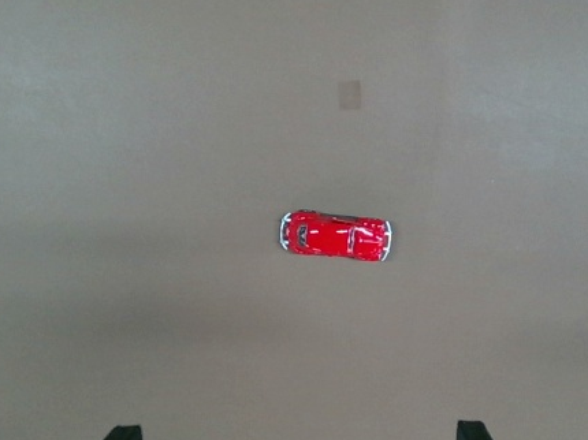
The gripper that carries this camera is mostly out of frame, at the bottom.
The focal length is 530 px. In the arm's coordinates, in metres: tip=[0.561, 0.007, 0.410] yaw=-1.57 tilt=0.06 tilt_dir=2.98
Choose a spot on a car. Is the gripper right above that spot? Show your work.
Car: at (309, 232)
Going straight down, the gripper lands at: (330, 238)
Error right in the picture ≈ -0.021 m
Error up in the picture ≈ 0.006 m
Picture right, in the arm's axes = (cos(yaw), sin(yaw)) = (cos(-1.57), sin(-1.57)) = (0.001, -1.000)
Picture up, in the arm's axes = (-sin(yaw), cos(yaw)) = (1.000, 0.001)
Move = error right * picture right + error up * picture up = -0.021 * (0.001, -1.000) + 0.006 * (1.000, 0.001) = (0.006, 0.021) m
Target = tip + move = (0.561, 0.007) + (0.006, 0.021) = (0.567, 0.028) m
Distance to move = sqrt(0.006^2 + 0.021^2) = 0.022 m
Lined up (within 0.02 m)? 0.022 >= 0.02, so no
